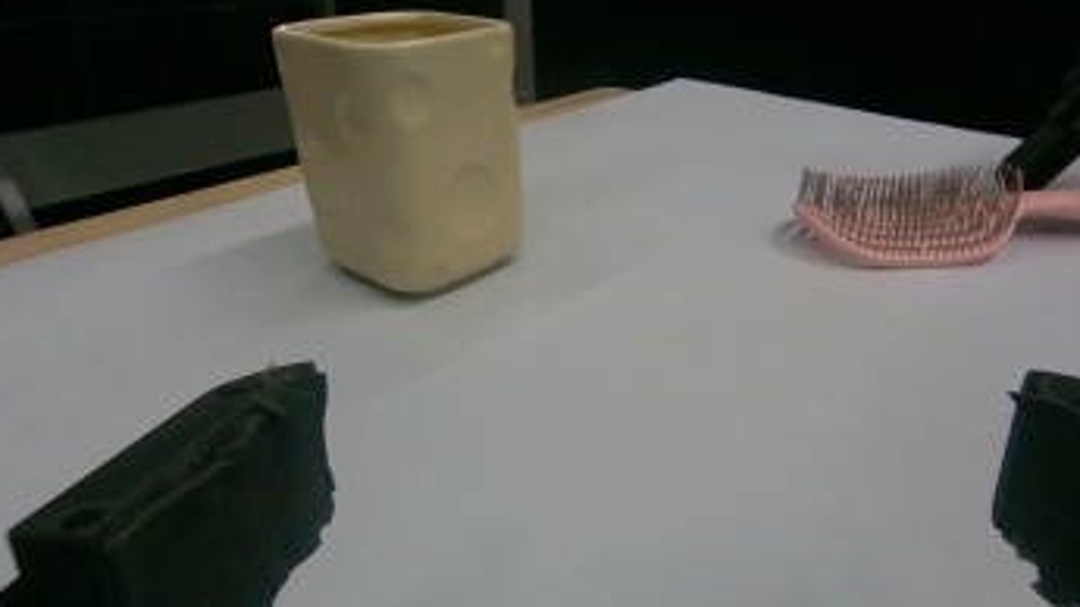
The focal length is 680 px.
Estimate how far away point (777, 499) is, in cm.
21.4
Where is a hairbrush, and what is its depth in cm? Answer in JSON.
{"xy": [931, 217], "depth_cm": 36.5}
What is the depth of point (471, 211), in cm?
30.9
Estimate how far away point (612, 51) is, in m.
1.455
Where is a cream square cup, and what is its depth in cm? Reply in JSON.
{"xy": [396, 82], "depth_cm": 25.8}
